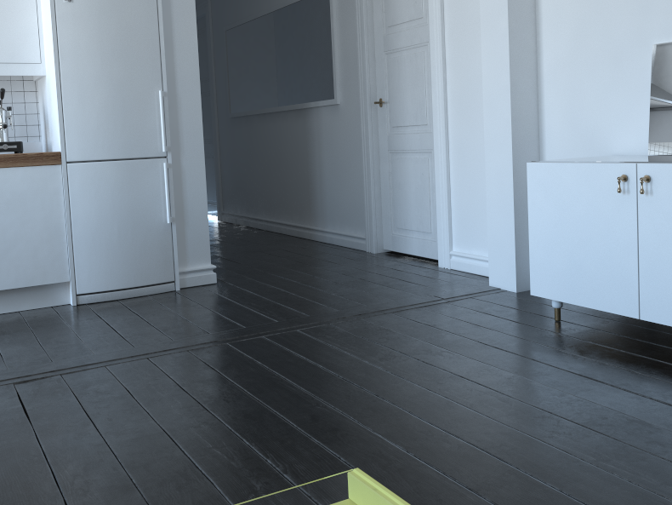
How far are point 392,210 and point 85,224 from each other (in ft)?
7.30

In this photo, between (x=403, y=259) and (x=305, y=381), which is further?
(x=403, y=259)

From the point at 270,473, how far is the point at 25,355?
175cm

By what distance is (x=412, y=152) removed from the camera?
5.20 meters

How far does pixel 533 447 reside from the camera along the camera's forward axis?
213cm

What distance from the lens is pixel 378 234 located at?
565 cm

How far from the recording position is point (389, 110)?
541cm

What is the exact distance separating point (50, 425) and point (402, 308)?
1.87m

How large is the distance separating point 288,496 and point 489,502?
6.32m

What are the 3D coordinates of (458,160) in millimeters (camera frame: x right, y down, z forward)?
(775, -579, 4682)

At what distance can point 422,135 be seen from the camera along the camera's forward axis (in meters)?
5.08

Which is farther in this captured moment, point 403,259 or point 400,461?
point 403,259

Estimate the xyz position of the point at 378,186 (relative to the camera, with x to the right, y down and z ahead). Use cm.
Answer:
(32, -49, 561)

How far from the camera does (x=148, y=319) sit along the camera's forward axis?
3889 millimetres

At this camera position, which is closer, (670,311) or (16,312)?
(670,311)

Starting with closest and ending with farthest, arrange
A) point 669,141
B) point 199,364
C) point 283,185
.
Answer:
point 199,364 < point 669,141 < point 283,185

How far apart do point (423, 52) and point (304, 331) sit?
2358mm

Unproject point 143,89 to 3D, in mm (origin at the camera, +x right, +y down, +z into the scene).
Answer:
(-1131, -953, 4349)

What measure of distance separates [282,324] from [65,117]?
175 centimetres

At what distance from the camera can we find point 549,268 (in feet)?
10.9

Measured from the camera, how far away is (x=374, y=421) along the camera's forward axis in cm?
237

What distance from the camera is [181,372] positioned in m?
2.98

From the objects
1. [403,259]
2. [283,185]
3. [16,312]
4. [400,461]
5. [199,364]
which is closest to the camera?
[400,461]
